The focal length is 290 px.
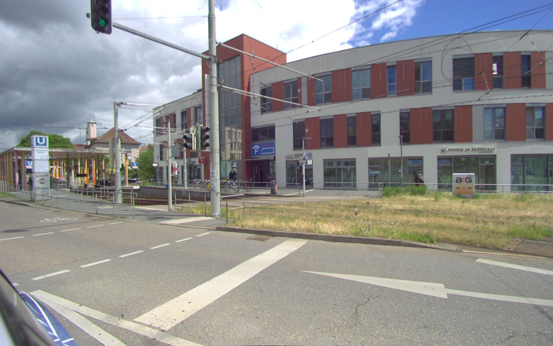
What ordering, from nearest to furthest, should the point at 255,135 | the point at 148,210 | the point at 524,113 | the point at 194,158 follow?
the point at 148,210
the point at 524,113
the point at 255,135
the point at 194,158

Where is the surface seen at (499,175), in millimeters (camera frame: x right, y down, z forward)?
(17917, 243, 22621)

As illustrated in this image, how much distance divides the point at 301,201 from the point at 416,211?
23.1ft

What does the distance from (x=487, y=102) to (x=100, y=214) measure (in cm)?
2734

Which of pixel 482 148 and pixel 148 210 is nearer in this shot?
pixel 148 210

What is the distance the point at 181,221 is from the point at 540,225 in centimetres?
989

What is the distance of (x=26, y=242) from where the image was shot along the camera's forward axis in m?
6.87

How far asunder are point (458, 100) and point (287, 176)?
15.8 metres

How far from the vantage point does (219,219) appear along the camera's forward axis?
10.1 meters

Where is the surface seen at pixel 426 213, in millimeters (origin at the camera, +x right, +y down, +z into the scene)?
(5680, 1483, 10563)

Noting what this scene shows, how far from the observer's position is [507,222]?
857 cm

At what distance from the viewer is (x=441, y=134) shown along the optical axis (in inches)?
924

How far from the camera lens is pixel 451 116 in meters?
23.3

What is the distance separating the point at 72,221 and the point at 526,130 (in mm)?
30244

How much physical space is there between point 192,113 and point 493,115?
33.4 m

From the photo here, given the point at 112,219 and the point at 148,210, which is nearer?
the point at 112,219

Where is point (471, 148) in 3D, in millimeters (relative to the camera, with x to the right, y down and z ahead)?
(15910, -1819, 22916)

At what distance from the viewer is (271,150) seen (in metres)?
30.0

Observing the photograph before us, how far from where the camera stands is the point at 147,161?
67.3m

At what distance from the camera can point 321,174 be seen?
26.9 m

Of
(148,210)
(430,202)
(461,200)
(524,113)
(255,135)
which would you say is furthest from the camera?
(255,135)

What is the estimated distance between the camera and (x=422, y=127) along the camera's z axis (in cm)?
2368

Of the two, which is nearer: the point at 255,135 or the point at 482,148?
the point at 482,148
